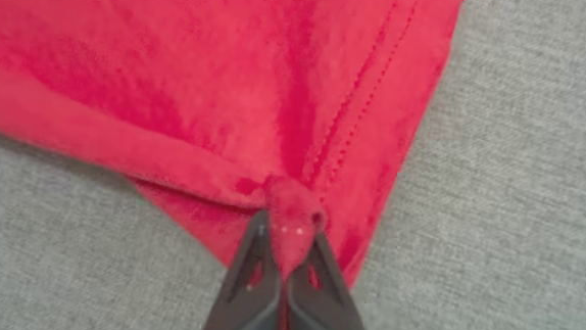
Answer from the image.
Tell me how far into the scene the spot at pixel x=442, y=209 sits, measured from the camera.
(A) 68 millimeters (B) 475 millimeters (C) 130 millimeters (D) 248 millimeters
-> C
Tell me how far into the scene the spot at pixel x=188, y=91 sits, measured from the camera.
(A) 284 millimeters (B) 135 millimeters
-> B
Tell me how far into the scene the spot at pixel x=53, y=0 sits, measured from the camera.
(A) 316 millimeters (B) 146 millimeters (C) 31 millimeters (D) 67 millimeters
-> B
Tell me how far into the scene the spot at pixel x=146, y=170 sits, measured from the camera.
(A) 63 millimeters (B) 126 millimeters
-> B
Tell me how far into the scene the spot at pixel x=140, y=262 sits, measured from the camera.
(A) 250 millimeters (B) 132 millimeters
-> B
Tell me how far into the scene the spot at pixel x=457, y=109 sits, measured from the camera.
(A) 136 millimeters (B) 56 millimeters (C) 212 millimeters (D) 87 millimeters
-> A
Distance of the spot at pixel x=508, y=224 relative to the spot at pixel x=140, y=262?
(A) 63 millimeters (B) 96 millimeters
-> B
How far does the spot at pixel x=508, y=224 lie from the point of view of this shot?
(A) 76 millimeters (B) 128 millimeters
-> B
